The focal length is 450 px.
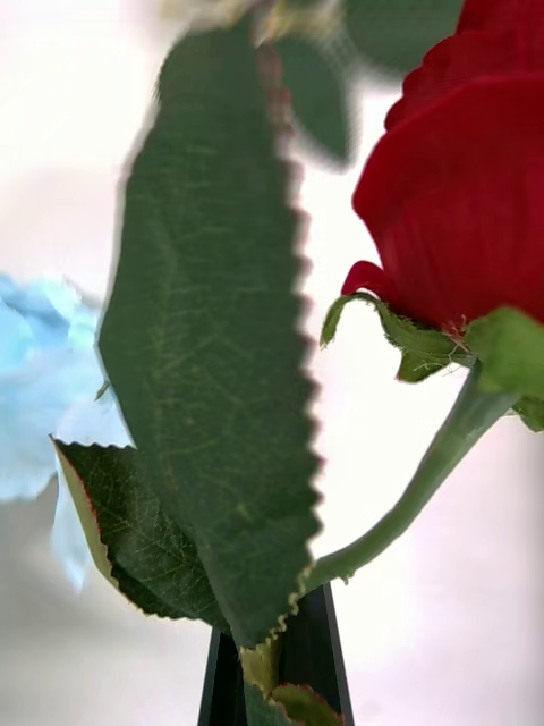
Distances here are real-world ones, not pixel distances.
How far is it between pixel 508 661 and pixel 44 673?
0.761 feet

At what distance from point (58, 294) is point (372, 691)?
24.1 cm

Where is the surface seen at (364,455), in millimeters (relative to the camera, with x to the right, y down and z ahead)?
(44, 40, 199)

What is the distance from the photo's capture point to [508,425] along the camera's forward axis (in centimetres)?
18.9

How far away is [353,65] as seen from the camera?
0.177 metres

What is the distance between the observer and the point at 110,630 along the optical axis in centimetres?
22.6

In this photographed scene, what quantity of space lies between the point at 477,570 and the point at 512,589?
1.7 cm

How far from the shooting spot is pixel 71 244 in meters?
0.207

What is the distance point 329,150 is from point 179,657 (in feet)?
0.819

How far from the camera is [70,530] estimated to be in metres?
0.223

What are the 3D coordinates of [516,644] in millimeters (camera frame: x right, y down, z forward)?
(112, 126, 198)

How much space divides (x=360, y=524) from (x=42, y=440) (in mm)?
159

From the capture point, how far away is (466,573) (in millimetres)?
198

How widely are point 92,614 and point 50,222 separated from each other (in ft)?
0.644

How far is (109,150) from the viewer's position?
7.88 inches

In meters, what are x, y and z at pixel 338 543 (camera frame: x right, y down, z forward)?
(0.033, 0.082, 0.204)

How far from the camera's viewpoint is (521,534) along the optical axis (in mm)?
192

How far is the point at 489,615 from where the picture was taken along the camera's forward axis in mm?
198
